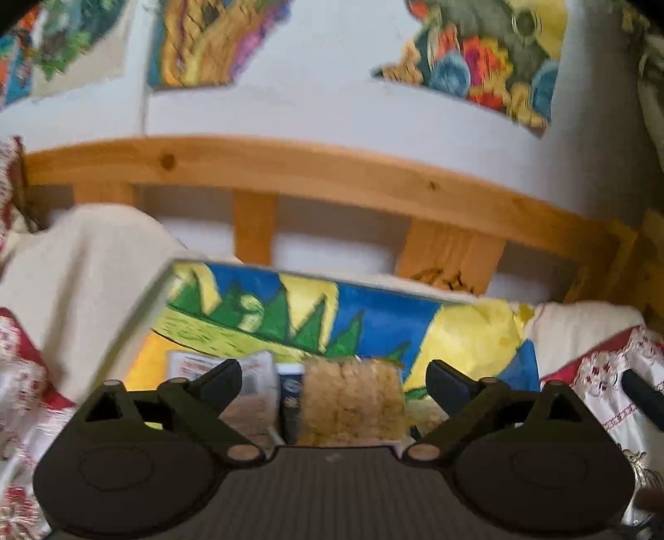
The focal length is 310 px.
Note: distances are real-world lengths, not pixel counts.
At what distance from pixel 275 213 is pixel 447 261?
0.649ft

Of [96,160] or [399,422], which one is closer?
[399,422]

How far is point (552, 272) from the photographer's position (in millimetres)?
343

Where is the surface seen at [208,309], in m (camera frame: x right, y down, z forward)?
(-0.122, 0.020, 0.282)

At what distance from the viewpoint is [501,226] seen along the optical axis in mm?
301

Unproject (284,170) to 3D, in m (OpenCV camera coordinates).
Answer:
(-0.050, -0.117, 0.288)

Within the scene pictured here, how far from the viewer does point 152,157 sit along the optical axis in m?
0.28

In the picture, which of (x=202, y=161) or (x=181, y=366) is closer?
(x=181, y=366)

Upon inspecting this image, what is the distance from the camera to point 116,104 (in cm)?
29.6

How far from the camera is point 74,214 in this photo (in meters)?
0.27

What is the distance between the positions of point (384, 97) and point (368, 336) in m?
0.27

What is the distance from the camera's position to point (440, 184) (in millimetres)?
283

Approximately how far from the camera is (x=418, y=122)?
31.4cm

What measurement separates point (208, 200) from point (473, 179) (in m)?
0.29

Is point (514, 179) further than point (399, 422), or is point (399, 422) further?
point (514, 179)

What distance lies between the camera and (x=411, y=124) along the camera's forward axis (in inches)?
12.45

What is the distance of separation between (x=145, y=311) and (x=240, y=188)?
0.514 feet

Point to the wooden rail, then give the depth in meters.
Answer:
(316, 166), 0.284 meters
